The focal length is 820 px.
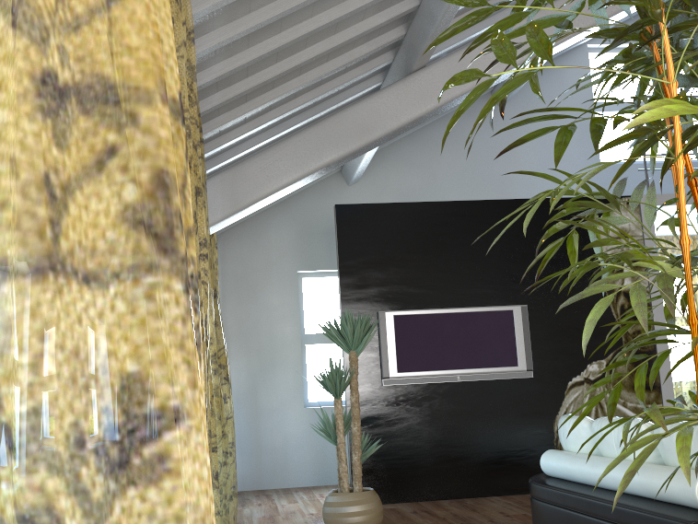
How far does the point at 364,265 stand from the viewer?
23.7ft

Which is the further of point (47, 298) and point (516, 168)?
point (47, 298)

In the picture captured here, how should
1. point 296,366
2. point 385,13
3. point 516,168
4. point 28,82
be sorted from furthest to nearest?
1. point 28,82
2. point 516,168
3. point 296,366
4. point 385,13

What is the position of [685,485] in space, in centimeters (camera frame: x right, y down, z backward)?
(112, 75, -277)

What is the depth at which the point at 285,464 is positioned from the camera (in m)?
8.47

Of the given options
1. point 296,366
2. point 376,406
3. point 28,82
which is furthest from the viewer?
point 28,82

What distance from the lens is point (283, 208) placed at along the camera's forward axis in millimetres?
8905

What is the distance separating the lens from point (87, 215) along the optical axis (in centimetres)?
1262

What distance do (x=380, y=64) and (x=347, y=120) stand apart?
0.60 metres

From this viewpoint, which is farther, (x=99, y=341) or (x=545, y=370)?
(x=99, y=341)

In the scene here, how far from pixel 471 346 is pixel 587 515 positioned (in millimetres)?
3881

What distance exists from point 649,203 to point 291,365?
23.1 ft

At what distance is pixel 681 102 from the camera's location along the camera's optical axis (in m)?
1.18

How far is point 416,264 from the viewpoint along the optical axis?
728 centimetres

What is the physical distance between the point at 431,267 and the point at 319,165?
79.8 inches

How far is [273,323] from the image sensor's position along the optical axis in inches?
342

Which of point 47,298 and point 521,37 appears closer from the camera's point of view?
point 521,37

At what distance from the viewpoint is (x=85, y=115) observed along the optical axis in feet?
41.4

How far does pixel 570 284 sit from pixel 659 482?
466 centimetres

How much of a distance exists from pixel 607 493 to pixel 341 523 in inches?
102

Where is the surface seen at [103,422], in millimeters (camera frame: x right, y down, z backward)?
(-3568, 2330, -11734)

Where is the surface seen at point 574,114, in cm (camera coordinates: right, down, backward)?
(260, -170, -955)

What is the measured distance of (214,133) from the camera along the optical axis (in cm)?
562
